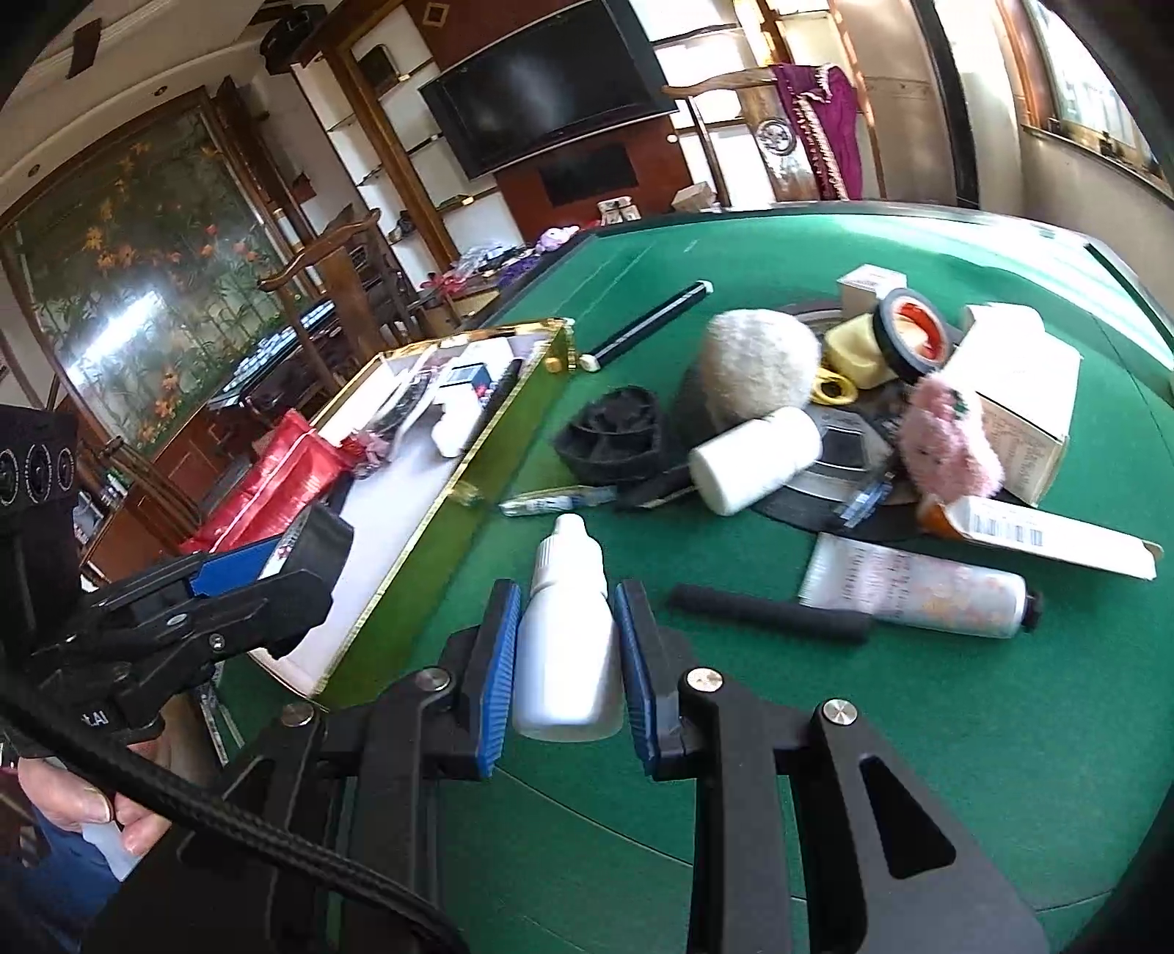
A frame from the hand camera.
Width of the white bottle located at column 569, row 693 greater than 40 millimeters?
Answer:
No.
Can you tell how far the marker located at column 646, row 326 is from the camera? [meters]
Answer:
0.350 meters.
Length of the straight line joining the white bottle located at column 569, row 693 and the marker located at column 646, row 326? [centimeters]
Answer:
32.1 centimeters.
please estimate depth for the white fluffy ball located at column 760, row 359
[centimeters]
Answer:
19.2 centimeters.
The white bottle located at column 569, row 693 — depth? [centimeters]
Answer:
8.8 centimeters.
